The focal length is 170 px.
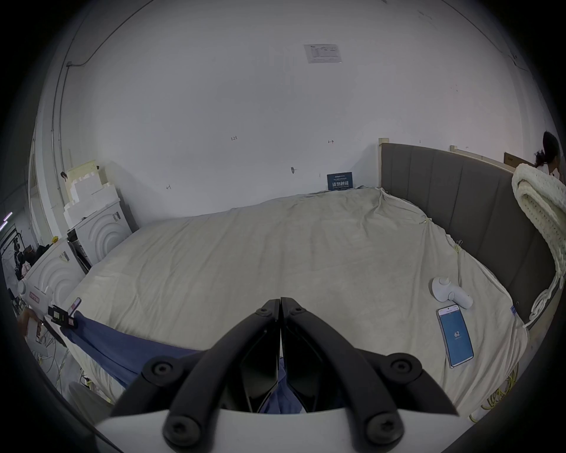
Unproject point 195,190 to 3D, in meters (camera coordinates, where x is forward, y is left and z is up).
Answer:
(1.136, 0.662, 0.276)

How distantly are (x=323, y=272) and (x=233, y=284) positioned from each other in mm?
265

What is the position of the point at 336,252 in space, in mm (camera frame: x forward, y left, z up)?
(517, -170, -80)

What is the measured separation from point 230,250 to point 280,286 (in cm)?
28.7

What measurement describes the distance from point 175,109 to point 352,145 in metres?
1.27

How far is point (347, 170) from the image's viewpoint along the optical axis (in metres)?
1.05

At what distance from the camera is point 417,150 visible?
0.54m

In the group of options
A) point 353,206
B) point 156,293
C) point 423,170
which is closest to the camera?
point 156,293

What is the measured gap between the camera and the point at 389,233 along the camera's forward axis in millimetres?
528

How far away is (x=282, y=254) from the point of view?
55.9 cm

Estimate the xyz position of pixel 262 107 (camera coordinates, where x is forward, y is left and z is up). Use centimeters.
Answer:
(87.5, 12.9, 74.8)

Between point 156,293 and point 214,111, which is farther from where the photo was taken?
point 214,111

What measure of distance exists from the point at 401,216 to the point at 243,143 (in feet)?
3.24

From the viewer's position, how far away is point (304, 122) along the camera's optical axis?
0.92m

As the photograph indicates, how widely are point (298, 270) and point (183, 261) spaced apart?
481mm

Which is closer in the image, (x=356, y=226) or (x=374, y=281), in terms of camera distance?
(x=374, y=281)

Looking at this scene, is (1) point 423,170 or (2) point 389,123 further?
(2) point 389,123

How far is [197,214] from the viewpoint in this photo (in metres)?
1.23

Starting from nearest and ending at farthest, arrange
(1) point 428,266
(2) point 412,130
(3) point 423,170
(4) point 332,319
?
(4) point 332,319
(1) point 428,266
(3) point 423,170
(2) point 412,130

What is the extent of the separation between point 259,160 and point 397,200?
0.85 metres

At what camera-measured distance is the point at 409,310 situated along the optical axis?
279 mm

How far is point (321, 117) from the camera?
2.938ft

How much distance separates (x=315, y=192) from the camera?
44.30 inches
